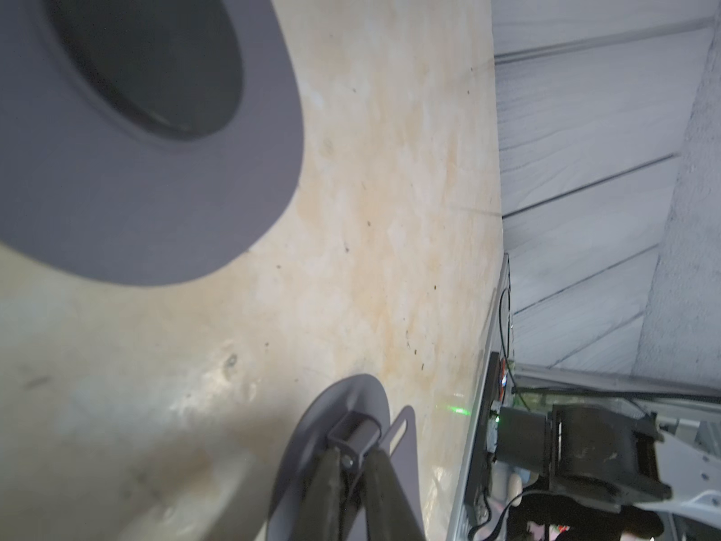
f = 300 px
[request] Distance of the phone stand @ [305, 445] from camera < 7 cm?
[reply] no
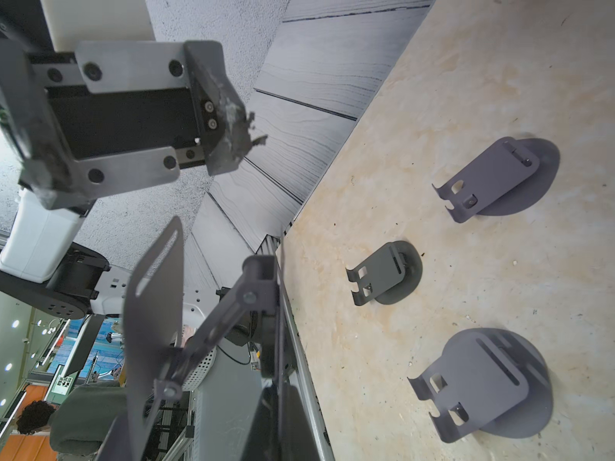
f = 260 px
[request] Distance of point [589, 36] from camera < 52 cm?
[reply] yes
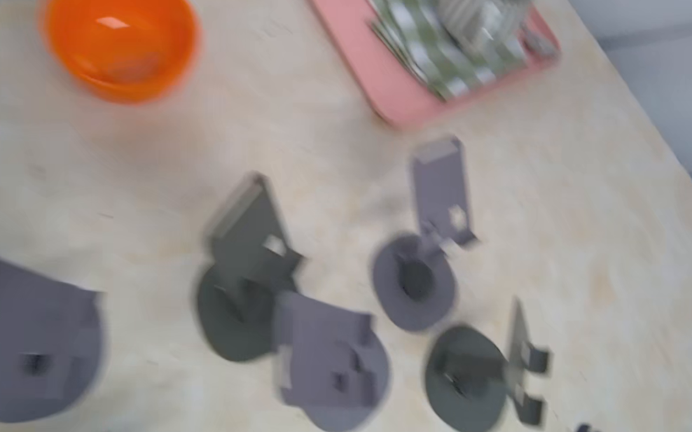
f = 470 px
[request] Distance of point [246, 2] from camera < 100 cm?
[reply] yes
